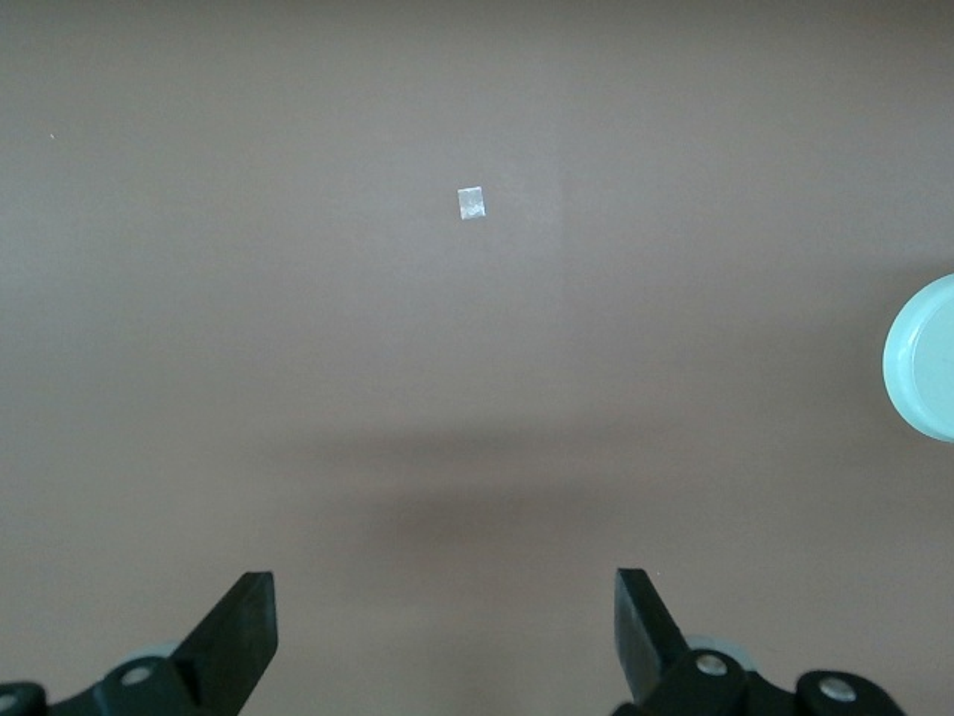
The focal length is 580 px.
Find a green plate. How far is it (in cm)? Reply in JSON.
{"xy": [923, 360], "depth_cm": 58.1}
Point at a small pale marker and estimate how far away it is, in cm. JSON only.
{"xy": [470, 203], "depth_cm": 58.0}
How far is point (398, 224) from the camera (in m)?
0.583
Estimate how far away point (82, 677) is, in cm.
64.2
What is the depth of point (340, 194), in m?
0.580
